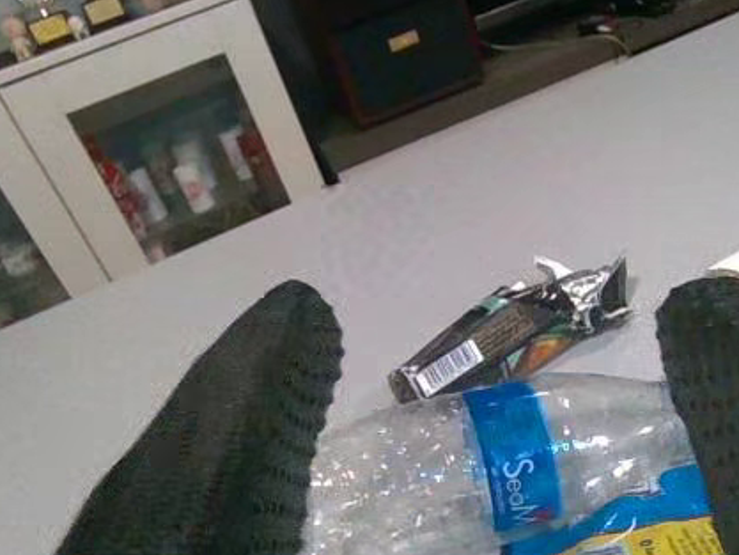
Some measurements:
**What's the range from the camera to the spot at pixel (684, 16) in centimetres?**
Approximately 112.3 cm

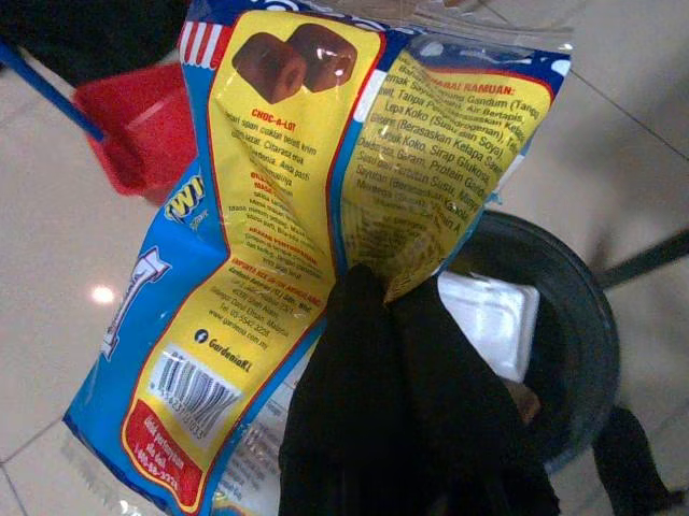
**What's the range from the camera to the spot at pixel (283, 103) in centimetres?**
Approximately 8.6 cm

